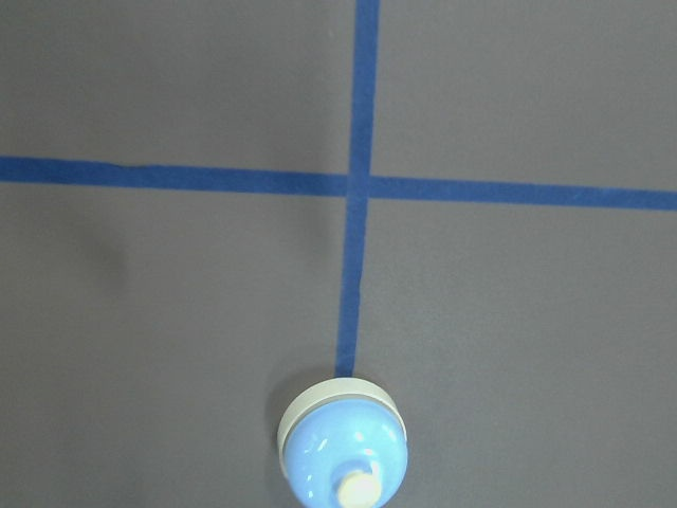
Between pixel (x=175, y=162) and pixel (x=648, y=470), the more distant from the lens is pixel (x=648, y=470).
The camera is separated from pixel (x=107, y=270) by 234 millimetres.
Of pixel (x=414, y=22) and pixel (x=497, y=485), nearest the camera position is pixel (x=414, y=22).
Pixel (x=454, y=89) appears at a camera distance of 244 millimetres.
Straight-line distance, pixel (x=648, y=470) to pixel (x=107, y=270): 363 millimetres.
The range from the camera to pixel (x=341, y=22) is 226 millimetres.
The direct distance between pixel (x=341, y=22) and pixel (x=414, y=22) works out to 35 millimetres.
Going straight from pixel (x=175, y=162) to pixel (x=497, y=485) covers 273 millimetres.
